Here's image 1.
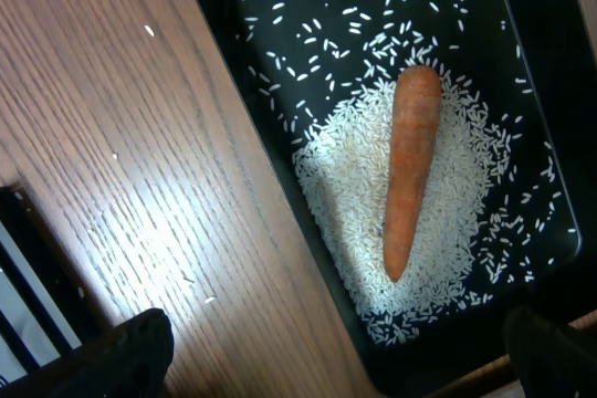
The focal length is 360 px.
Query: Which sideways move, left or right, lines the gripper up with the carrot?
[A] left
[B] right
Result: [B]
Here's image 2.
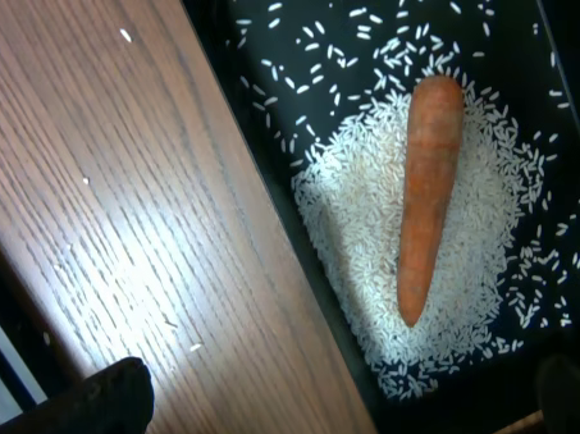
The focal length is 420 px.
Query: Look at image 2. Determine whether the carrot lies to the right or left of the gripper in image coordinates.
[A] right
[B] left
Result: [A]
